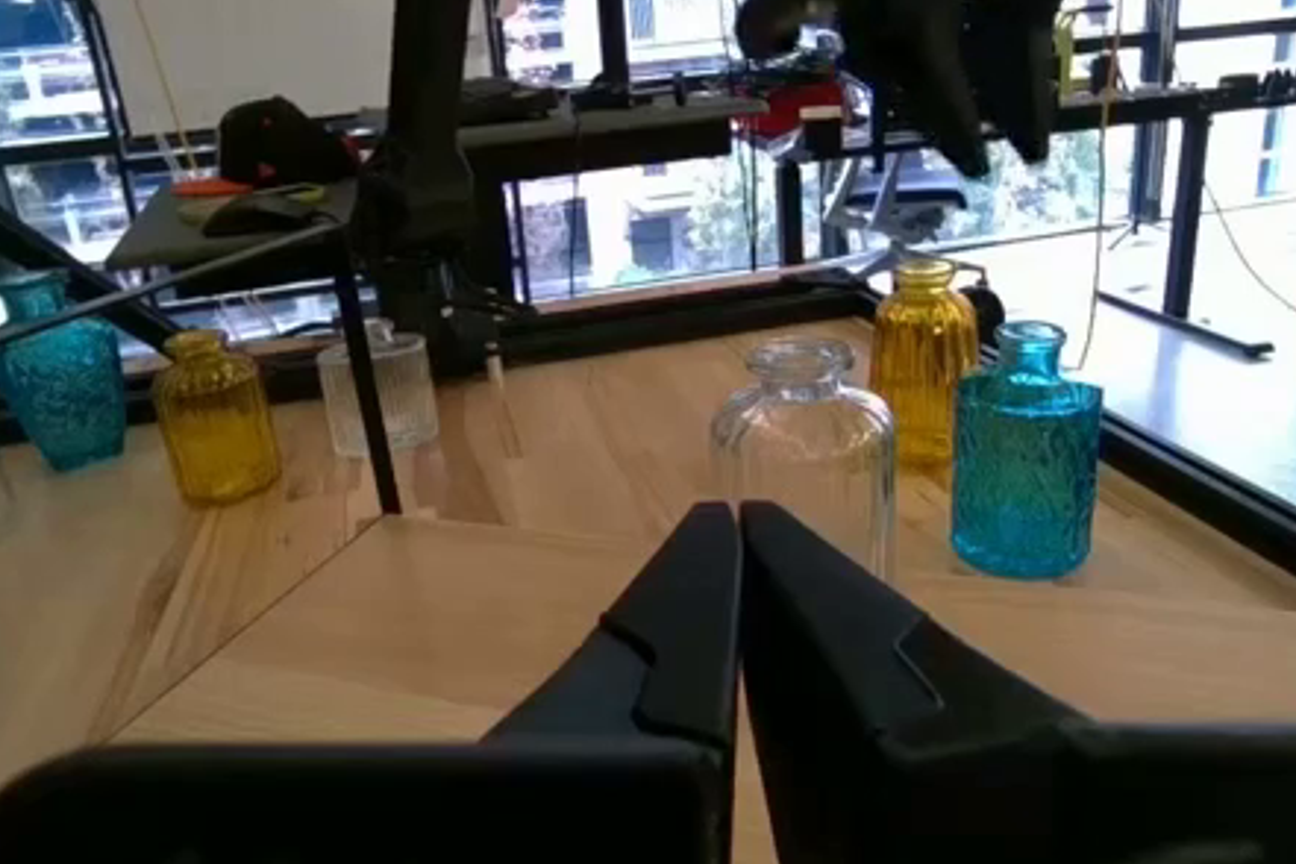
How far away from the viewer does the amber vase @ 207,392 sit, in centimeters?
56.2 centimeters.
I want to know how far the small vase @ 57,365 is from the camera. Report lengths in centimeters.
Somewhere near 61.6 centimeters.
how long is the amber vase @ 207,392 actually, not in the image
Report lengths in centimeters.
10.3 centimeters or so.
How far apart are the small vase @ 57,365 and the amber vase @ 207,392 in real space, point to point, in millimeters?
Just about 136 millimeters.
